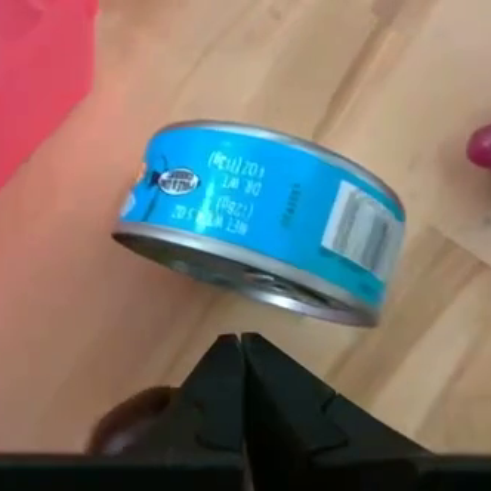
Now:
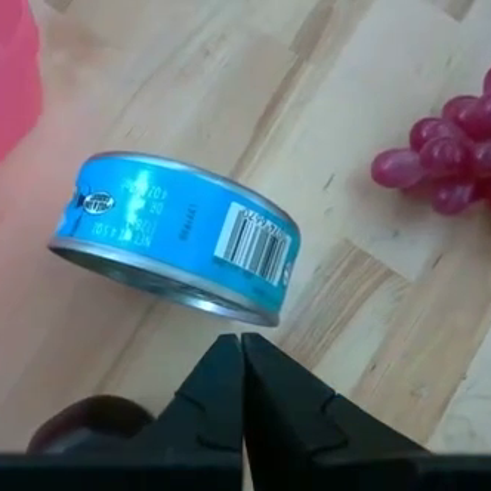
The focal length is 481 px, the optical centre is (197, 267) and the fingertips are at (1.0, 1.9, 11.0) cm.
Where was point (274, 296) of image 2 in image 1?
[378, 292]
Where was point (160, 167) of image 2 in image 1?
[255, 139]
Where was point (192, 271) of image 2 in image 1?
[292, 263]
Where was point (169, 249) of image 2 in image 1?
[267, 237]
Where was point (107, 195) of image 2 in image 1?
[189, 173]
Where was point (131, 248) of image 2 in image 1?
[221, 236]
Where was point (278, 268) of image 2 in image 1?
[386, 260]
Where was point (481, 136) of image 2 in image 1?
out of view
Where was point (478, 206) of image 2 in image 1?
out of view
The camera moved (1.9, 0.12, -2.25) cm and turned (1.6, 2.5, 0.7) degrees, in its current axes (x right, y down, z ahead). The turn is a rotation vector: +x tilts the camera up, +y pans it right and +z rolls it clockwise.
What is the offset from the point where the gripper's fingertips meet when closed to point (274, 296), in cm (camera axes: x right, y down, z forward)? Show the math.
Match in image 1: (378, 292)
Lens distortion: small
Without the rotation = (378, 292) rotated by (-1.6, -2.5, -0.7) degrees = (355, 303)
Parallax in x = 355 - 274 = 81 px
Pixels from centre = 355 - 197 = 158 px
Depth = (focal length * move right - pixels from centre * move ahead) / parallax = (481 * 1.9 - 158 * (-2.25)) / 81 = (913.9 - (-355.5)) / 81 = 1269.4 / 81 = 15.7 cm
Right of the camera = (x - centre x) * depth / focal length = (274 - 197) * 15.7 / 481 = 2.5 cm
Down from the camera = (y - centre y) * depth / focal length = (296 - 267) * 15.7 / 481 = 0.9 cm
Offset = (right, down, depth) - fingertips = (2.5, 0.9, 15.7) - (1.0, 1.9, 11.0) = (1.5, -1.0, 4.7) cm
If I closed now, would that point be between the fingertips? no
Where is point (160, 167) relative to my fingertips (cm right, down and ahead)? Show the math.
Match in image 1: (255, 139)
Lens distortion: small
Without the rotation = (255, 139) rotated by (-1.6, -2.5, -0.7) degrees = (232, 153)
Parallax in x = 232 - 160 = 72 px
Pixels from centre = 232 - 197 = 35 px
Depth = (focal length * move right - pixels from centre * move ahead) / parallax = (481 * 1.9 - 35 * (-2.25)) / 72 = (913.9 - (-78.75)) / 72 = 992.65 / 72 = 13.8 cm
Right of the camera = (x - centre x) * depth / focal length = (160 - 197) * 13.8 / 481 = -1.1 cm
Down from the camera = (y - centre y) * depth / focal length = (167 - 267) * 13.8 / 481 = -2.9 cm
Offset = (right, down, depth) - fingertips = (-1.1, -2.9, 13.8) - (1.0, 1.9, 11.0) = (-2.1, -4.8, 2.8) cm
If I closed now, would that point be between the fingertips? no
